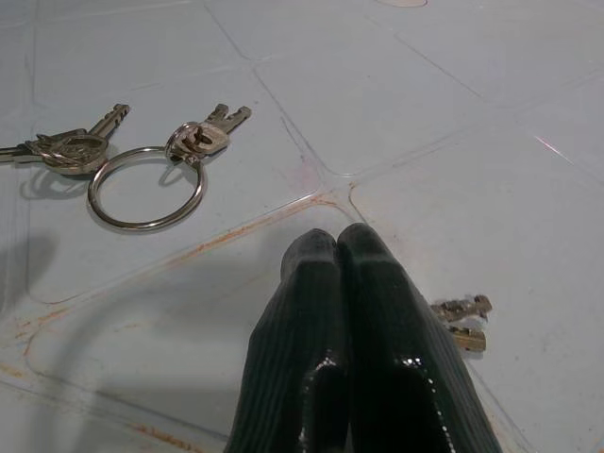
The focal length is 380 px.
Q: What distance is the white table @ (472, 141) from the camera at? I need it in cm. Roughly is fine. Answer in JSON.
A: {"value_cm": 17}
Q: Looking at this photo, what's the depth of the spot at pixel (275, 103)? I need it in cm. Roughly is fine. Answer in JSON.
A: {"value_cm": 19}
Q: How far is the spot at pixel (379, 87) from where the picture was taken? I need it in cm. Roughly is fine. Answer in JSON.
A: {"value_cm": 20}
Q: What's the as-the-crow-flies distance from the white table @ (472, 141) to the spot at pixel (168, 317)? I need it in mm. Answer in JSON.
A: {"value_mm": 146}
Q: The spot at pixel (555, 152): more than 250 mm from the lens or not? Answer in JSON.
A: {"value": false}
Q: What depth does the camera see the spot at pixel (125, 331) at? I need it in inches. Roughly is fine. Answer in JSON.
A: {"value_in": 4}
